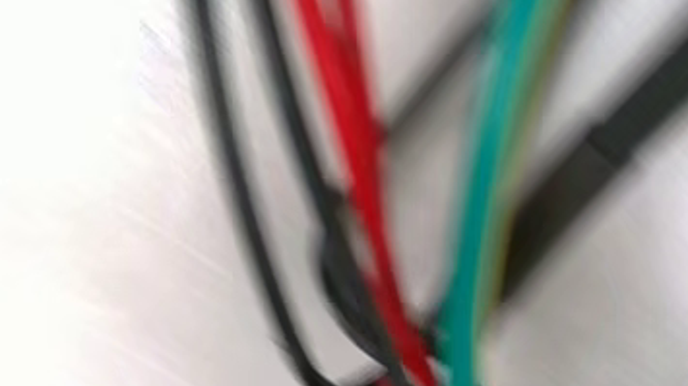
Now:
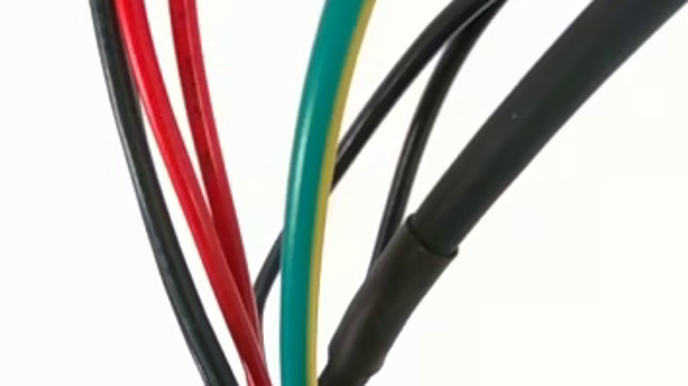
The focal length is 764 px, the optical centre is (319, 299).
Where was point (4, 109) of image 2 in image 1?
out of view
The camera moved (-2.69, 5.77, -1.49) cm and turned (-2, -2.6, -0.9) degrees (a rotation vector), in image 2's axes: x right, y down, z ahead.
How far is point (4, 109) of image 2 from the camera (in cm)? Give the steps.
Same point in image 1: out of view, so can't triangulate
Estimated depth: about 16.7 cm
